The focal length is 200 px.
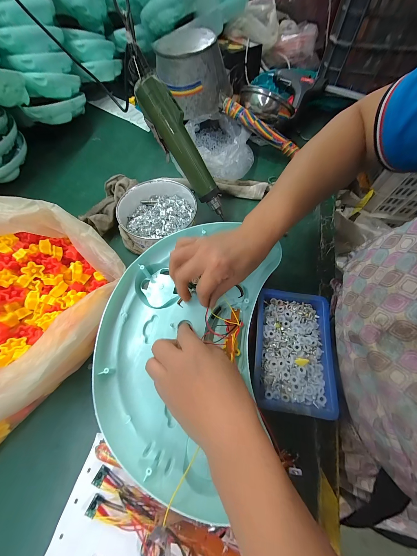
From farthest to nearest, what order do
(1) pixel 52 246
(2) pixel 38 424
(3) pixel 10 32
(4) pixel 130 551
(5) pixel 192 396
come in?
(3) pixel 10 32 > (1) pixel 52 246 > (2) pixel 38 424 > (4) pixel 130 551 > (5) pixel 192 396

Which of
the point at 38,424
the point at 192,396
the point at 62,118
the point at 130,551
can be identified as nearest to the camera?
the point at 192,396

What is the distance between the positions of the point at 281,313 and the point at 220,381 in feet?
0.449

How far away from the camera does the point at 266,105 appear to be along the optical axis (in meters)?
0.423

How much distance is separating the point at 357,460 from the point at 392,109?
0.421 meters

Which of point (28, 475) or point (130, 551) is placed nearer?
point (130, 551)

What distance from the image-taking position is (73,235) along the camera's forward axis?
0.996ft

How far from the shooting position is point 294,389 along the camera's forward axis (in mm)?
235

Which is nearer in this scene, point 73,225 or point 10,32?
point 73,225

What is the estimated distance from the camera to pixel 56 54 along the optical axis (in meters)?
0.393

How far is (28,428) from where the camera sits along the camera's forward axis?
0.254 m

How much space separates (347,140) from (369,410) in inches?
12.91

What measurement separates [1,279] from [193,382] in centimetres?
29.8

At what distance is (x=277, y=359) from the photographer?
24.7 centimetres

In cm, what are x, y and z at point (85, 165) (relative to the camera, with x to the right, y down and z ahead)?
(-29.5, -26.9, 47.3)

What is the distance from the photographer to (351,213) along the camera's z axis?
76.3cm

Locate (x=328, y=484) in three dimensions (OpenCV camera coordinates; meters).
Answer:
(0.141, 0.241, 0.232)

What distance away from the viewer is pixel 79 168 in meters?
0.467

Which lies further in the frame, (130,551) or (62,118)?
(62,118)

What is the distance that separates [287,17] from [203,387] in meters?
0.873

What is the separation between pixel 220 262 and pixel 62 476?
0.317 metres

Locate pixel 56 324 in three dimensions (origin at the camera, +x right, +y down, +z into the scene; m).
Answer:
(-0.181, 0.056, 0.236)

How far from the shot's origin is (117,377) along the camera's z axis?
9.72 inches
